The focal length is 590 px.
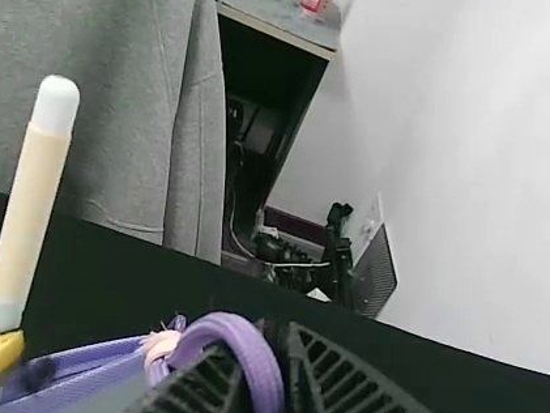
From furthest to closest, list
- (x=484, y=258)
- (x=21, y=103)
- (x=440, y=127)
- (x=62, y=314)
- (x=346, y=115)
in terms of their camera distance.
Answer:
(x=346, y=115) → (x=440, y=127) → (x=484, y=258) → (x=21, y=103) → (x=62, y=314)

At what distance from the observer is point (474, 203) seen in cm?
117.0

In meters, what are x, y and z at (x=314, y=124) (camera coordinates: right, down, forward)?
(0.129, -0.268, 1.943)

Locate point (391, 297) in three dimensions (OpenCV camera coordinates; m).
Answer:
(0.283, 0.221, 1.407)

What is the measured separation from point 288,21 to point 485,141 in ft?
2.345

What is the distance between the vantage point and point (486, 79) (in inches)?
52.53

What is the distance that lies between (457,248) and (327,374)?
3.681 ft

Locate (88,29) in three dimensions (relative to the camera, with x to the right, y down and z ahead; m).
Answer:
(-0.211, -0.200, 0.698)

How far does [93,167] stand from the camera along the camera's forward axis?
817 millimetres

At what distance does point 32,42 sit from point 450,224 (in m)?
0.884

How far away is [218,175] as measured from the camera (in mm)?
857

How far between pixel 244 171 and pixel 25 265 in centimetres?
191.1

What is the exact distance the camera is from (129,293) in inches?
21.80

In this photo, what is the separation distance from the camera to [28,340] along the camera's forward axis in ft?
1.570

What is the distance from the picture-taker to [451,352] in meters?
0.656

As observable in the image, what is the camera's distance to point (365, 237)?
69.26 inches

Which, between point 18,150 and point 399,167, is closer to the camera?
point 18,150

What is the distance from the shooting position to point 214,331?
130 millimetres

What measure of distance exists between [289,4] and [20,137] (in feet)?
4.110

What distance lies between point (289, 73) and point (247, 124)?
0.769ft

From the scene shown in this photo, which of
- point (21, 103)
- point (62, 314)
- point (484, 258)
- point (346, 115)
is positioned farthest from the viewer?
point (346, 115)

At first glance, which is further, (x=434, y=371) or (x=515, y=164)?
(x=515, y=164)

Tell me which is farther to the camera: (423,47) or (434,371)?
(423,47)
